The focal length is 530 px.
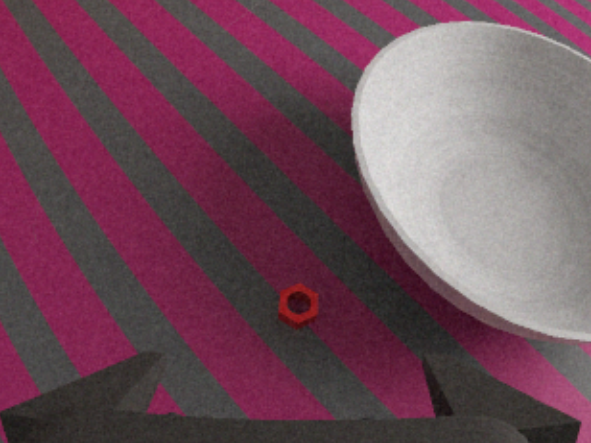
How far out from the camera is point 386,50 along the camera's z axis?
238 mm

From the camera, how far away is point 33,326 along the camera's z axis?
21.0 cm

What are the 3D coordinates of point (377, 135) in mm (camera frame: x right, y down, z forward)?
(39, -41, 245)

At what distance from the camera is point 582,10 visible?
0.40 metres

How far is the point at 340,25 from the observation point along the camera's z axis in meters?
0.34

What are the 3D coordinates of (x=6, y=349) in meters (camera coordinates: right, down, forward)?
(-0.127, 0.057, 0.203)

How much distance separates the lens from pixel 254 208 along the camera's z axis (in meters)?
0.25

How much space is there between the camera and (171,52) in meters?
0.31

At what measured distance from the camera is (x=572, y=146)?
0.27m

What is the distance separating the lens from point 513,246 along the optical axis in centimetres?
24.8
